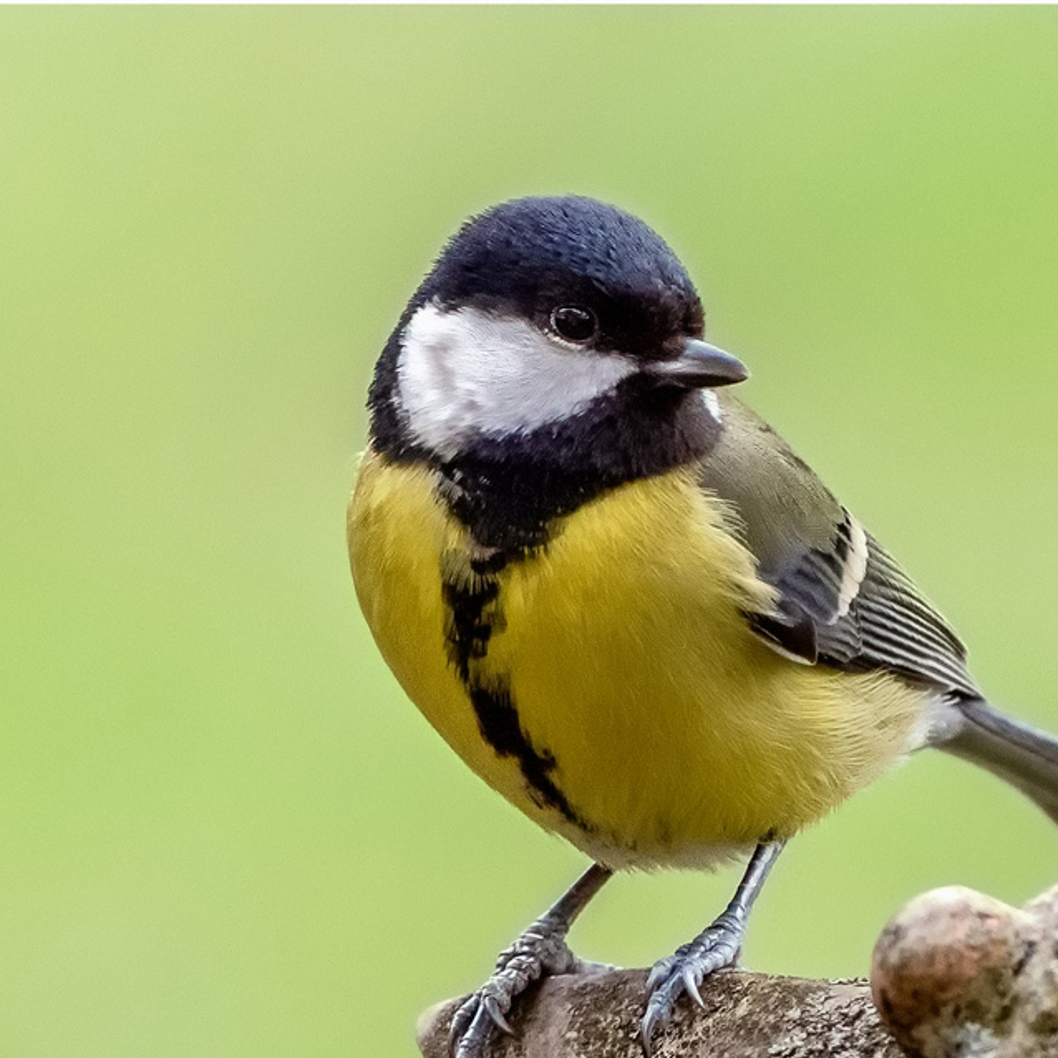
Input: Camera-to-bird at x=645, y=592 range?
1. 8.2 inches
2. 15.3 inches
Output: 2
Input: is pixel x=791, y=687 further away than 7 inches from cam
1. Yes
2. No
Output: 1
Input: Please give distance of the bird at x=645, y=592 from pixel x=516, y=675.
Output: 0.6 inches.
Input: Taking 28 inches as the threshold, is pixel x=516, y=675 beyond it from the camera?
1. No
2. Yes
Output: 1
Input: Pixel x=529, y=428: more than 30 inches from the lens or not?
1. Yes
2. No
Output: 2
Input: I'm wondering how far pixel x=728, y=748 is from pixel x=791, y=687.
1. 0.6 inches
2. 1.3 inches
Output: 1
